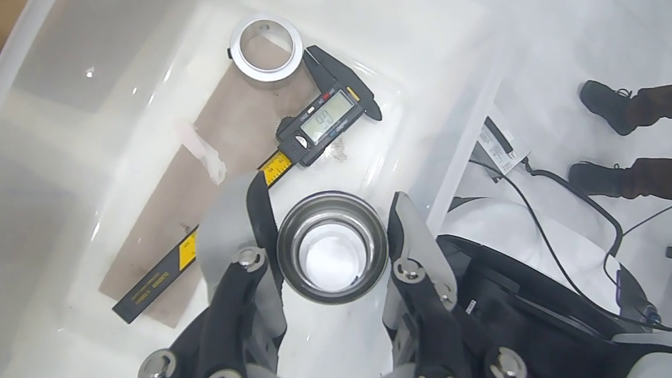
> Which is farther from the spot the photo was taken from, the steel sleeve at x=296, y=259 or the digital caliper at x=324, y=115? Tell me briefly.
Farther: the digital caliper
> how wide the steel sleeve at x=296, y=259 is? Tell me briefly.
Roughly 4.3 cm.
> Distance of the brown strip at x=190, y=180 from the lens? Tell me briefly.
The brown strip at x=190, y=180 sits about 20.7 cm away.
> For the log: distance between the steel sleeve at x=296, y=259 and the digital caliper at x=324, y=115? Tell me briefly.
12.3 cm
